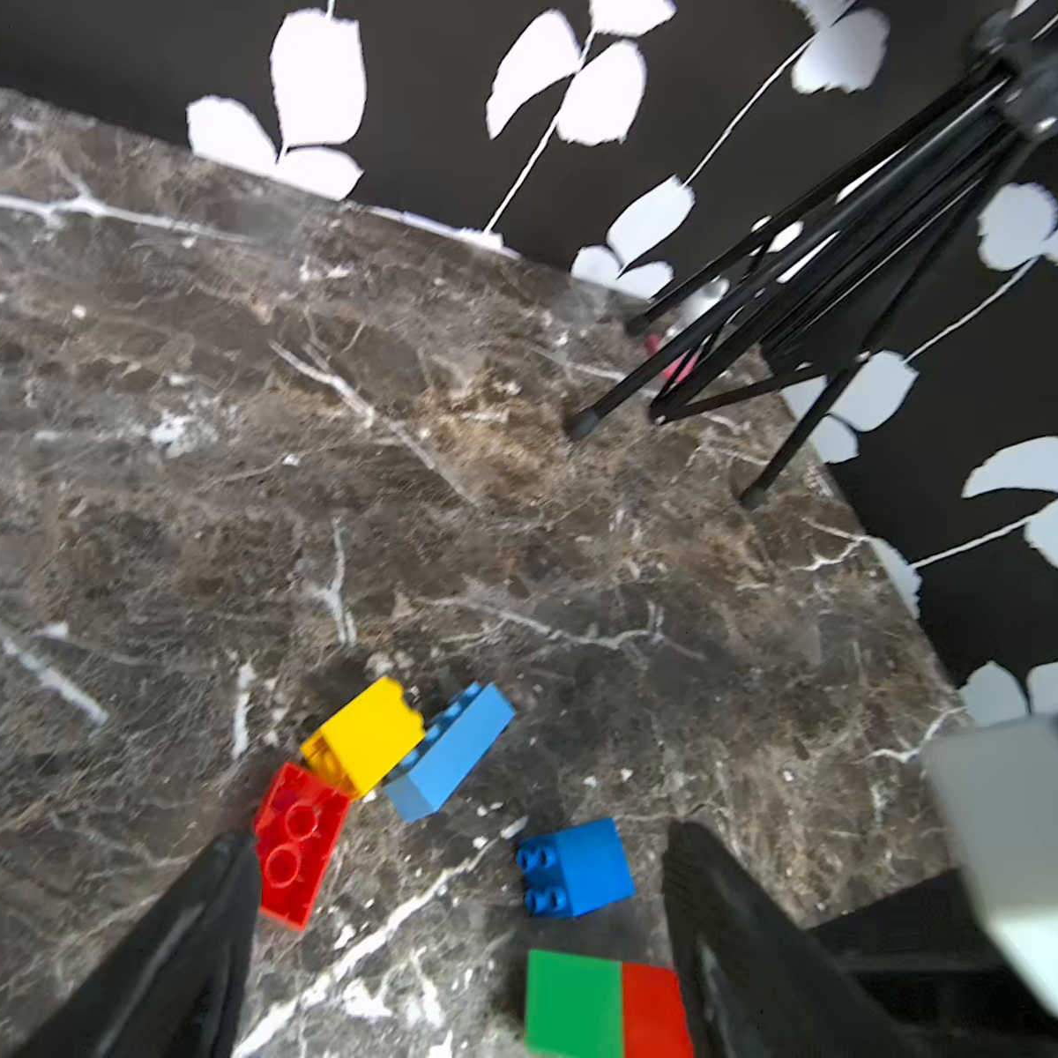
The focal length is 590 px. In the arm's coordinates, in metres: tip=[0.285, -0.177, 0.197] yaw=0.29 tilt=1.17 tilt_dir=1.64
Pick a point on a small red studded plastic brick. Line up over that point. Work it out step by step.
Small red studded plastic brick: pixel (298, 843)
Where the gripper would land: (225, 929)
Error right in the picture ≈ 0.018 m
Error up in the picture ≈ 0.026 m
Picture right, in the arm's axes = (cos(yaw), sin(yaw)) = (cos(0.29), sin(0.29)) = (0.958, 0.286)
Picture up, in the arm's axes = (-sin(yaw), cos(yaw)) = (-0.286, 0.958)
Move = error right * picture right + error up * picture up = 0.018 * (0.958, 0.286) + 0.026 * (-0.286, 0.958) = (0.010, 0.030) m
Target = tip + move = (0.285, -0.177) + (0.010, 0.030) = (0.295, -0.147) m
Length of the move = sqrt(0.010^2 + 0.030^2) = 0.032 m
Lined up before the move (within 0.02 m)? 0.032 >= 0.02, so no
